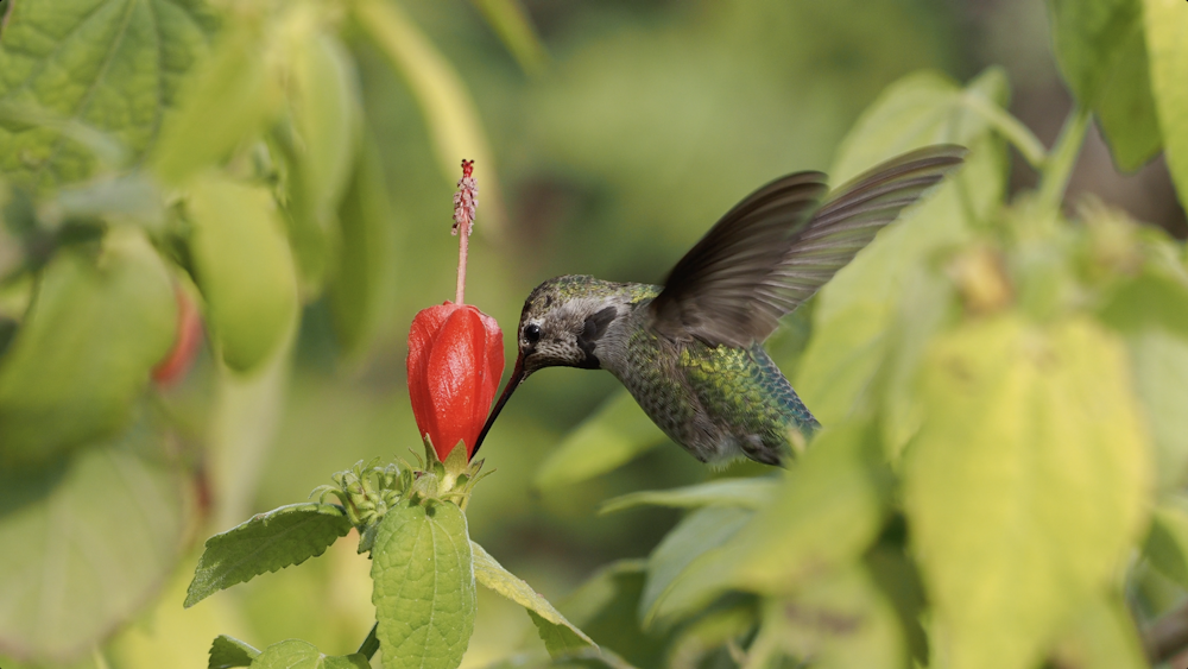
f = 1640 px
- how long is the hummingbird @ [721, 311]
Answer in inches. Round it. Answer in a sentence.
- Along its longest axis, the hummingbird @ [721, 311] measures 4 inches.
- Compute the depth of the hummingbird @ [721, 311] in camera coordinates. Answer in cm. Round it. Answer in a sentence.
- Along the camera's viewing axis, the hummingbird @ [721, 311] is 32 centimeters out.
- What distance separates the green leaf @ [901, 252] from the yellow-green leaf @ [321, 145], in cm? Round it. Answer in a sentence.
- The green leaf @ [901, 252] and the yellow-green leaf @ [321, 145] are 11 centimeters apart.
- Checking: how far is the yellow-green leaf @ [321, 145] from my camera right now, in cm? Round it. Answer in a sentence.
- From the lens, the yellow-green leaf @ [321, 145] is about 29 centimeters away.
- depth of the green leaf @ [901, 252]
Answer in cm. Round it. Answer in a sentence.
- The green leaf @ [901, 252] is at a depth of 30 centimeters.
